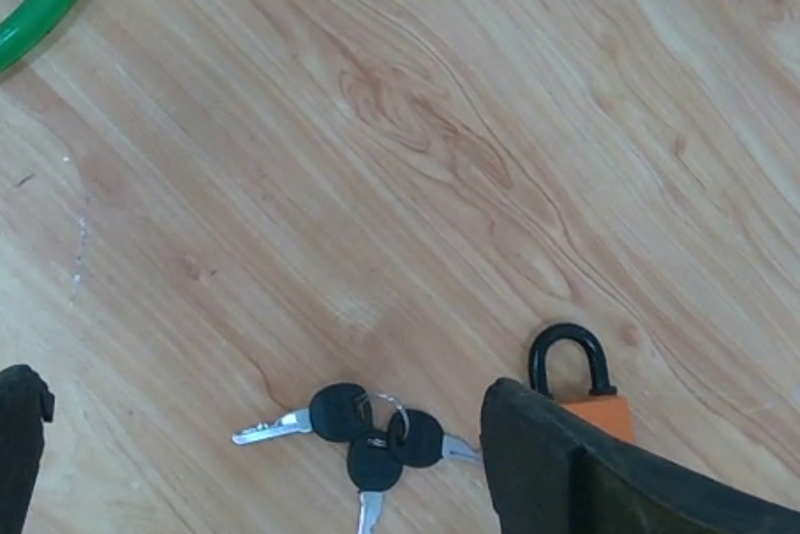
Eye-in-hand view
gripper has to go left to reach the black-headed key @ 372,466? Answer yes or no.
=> No
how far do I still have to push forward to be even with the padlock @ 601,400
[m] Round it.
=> Around 0.08 m
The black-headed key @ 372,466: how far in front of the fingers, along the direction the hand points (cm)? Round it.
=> Around 6 cm
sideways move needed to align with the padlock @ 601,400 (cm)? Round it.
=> Right: 13 cm
